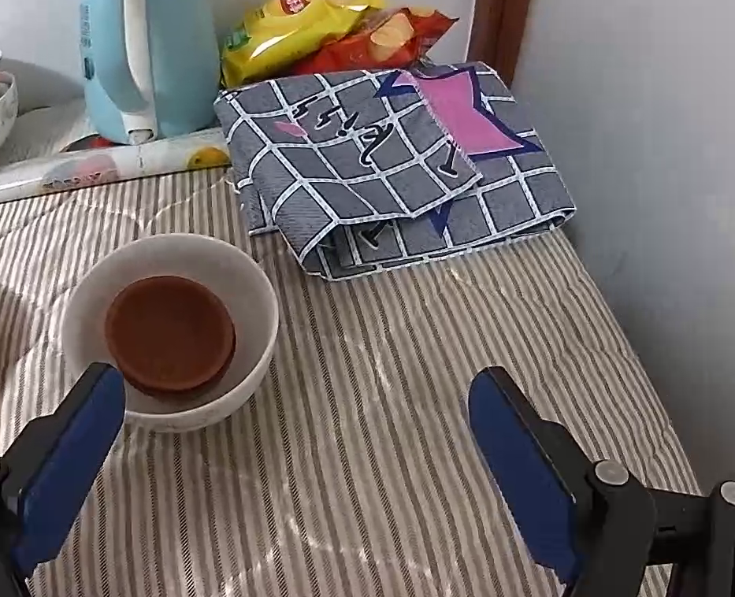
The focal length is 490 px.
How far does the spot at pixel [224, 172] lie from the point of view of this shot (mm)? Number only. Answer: 409
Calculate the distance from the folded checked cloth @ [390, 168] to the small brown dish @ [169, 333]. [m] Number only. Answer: 0.22
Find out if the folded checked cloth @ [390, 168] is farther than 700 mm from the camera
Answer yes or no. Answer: No.
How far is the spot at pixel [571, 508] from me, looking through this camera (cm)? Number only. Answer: 7
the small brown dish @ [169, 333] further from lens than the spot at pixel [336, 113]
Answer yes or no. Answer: No.
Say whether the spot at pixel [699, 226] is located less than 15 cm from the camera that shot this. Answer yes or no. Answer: No.
